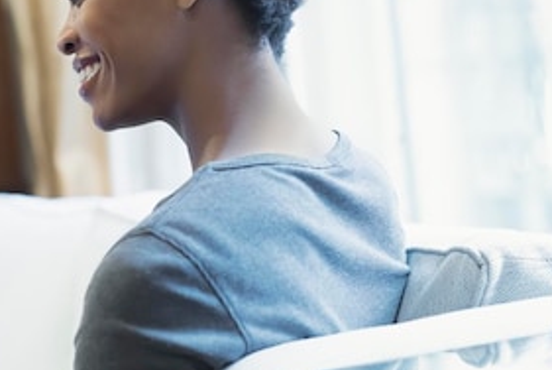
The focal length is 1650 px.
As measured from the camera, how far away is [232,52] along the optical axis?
1394 mm

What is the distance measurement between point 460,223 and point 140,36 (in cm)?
170

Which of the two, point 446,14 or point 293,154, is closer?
point 293,154

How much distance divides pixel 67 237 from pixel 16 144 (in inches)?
61.4

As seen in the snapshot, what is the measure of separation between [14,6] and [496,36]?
1.40 metres

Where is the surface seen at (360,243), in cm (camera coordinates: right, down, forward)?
(7, 5, 138)

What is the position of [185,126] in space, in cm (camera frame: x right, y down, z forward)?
(-8, -5, 140)

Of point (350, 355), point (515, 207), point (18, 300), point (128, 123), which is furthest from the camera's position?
point (515, 207)

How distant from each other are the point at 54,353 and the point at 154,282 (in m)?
1.18

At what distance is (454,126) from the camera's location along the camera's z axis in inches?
122

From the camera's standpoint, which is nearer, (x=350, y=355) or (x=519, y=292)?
(x=350, y=355)

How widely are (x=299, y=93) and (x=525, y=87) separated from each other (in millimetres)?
399

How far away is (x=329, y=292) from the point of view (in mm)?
1322

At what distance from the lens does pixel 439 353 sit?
48.0 inches

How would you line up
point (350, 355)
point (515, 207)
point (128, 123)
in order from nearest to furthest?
1. point (350, 355)
2. point (128, 123)
3. point (515, 207)

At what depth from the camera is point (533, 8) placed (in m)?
2.93

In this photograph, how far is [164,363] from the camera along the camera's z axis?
1.15 m

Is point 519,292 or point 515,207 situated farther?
point 515,207

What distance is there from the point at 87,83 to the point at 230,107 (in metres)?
0.13

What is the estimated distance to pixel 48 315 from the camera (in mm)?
2328

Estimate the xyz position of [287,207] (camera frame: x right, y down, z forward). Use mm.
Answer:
(9, 17, 1265)

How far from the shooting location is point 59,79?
369 centimetres

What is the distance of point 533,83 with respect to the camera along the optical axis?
9.56 feet
